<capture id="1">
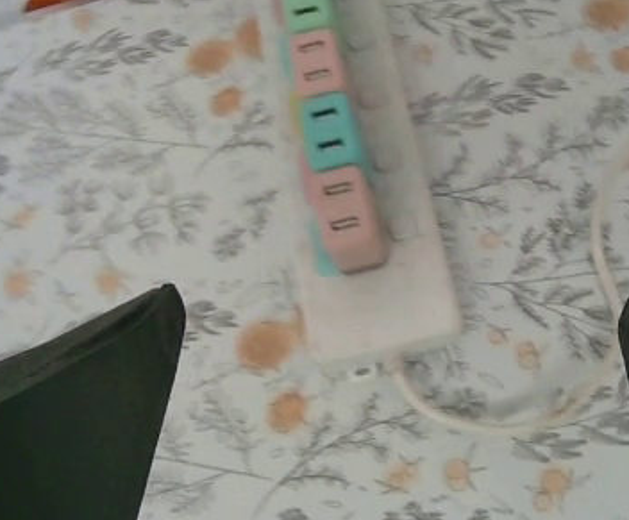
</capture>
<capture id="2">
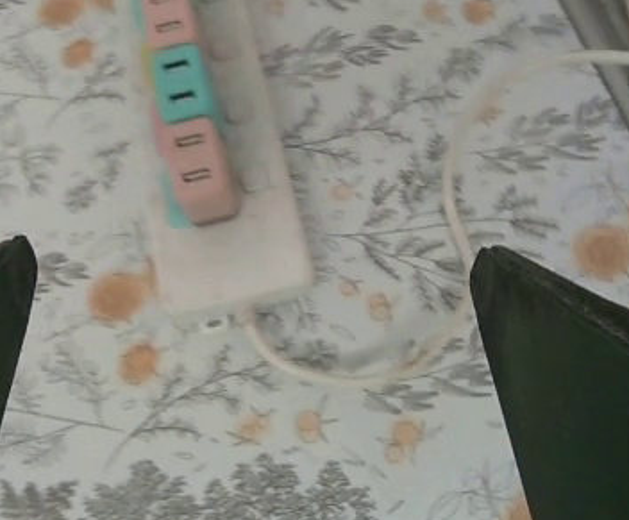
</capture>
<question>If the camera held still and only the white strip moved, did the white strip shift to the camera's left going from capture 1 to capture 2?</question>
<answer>Yes</answer>
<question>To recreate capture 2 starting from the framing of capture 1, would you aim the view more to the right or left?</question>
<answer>Right</answer>
